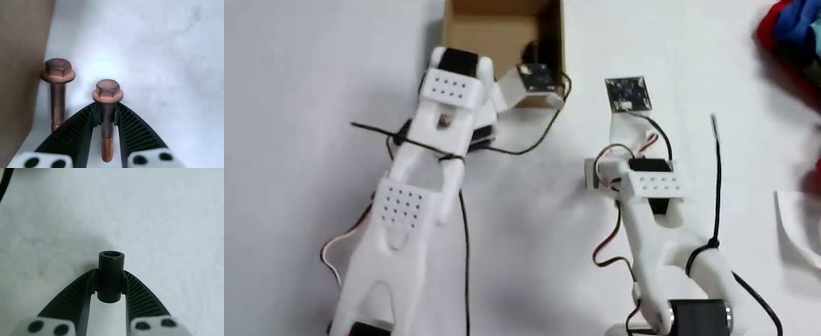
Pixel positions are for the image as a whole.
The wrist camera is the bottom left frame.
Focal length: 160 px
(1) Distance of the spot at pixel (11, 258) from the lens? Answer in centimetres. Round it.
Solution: Close to 14 cm.
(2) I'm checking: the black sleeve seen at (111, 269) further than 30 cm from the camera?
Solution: no
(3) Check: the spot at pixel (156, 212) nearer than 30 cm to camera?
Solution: yes
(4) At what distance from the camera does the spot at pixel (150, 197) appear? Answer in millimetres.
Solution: That's 144 mm.
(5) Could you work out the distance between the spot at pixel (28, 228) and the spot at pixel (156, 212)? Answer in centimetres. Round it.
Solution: About 12 cm.
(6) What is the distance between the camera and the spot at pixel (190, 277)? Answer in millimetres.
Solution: 146 mm or so.
